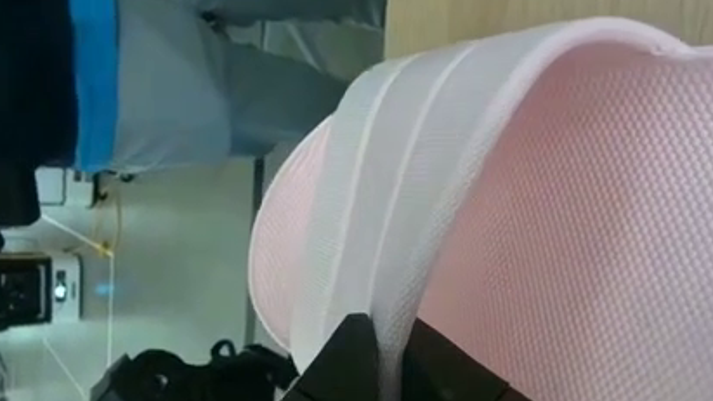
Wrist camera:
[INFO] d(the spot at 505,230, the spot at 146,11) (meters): 0.651
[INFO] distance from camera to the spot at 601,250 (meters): 0.140
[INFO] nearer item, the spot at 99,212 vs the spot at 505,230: spot at 505,230
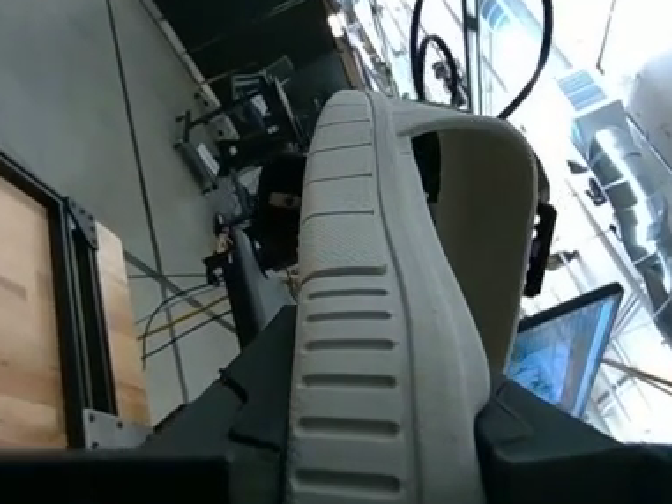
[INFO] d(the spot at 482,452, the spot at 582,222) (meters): 4.189
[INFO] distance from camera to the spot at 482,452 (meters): 0.061
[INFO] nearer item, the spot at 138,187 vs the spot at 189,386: spot at 189,386
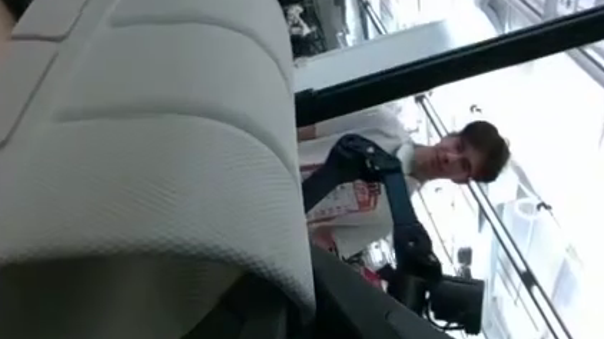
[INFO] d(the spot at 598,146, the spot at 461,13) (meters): 1.436
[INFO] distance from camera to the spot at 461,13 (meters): 3.848
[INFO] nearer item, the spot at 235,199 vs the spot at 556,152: spot at 235,199
